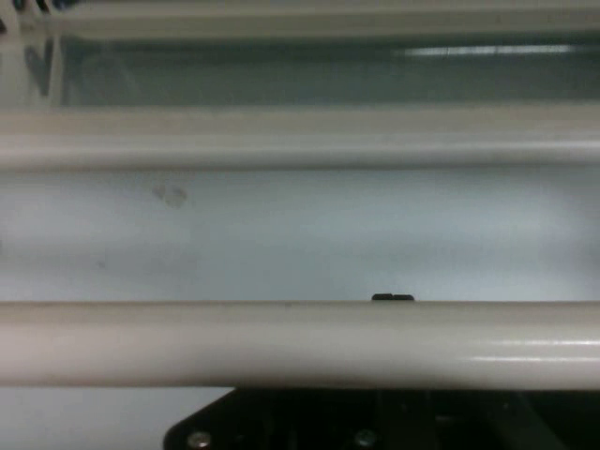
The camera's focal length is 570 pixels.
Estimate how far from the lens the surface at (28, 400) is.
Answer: 27.9 centimeters
